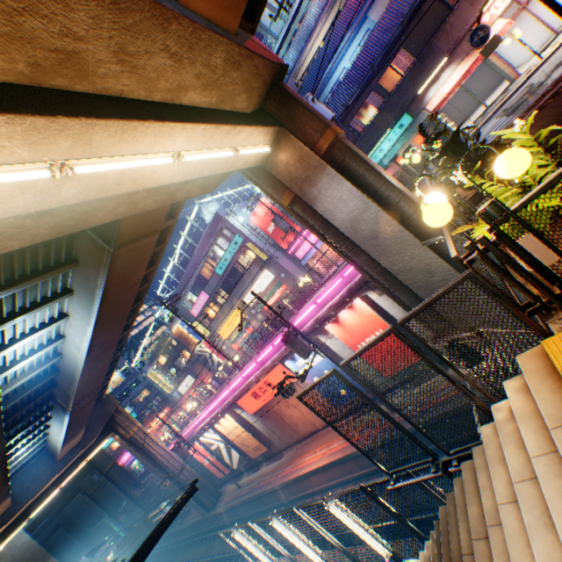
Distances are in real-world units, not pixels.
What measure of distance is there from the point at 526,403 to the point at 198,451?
93.9 ft

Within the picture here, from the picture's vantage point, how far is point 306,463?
61.8ft

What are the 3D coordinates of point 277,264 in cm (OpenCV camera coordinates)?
(-40, -165, 2848)

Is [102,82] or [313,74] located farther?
[313,74]

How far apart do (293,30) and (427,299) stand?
100 ft

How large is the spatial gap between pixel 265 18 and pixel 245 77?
2482cm

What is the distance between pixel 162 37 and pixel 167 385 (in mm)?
56012

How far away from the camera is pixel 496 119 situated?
1498 cm

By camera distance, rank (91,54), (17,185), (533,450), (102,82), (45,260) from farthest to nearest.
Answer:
(45,260) > (102,82) > (91,54) > (17,185) > (533,450)

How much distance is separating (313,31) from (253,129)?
67.3 ft

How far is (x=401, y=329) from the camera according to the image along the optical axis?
1442 cm

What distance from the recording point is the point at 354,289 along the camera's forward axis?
46.6 ft

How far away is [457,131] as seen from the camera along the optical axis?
6133 mm

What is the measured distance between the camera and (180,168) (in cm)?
645

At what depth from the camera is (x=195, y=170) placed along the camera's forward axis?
705 centimetres

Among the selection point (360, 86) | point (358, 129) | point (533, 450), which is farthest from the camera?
point (358, 129)

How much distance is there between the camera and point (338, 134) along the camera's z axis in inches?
385

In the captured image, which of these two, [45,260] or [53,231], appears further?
[45,260]

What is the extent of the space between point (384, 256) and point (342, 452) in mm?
12349

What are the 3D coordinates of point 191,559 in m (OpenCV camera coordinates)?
(-8.33, 26.06, 26.27)

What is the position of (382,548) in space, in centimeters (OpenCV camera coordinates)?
(239, 631, 663)

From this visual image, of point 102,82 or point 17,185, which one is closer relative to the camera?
point 17,185

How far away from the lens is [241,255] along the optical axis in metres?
30.4
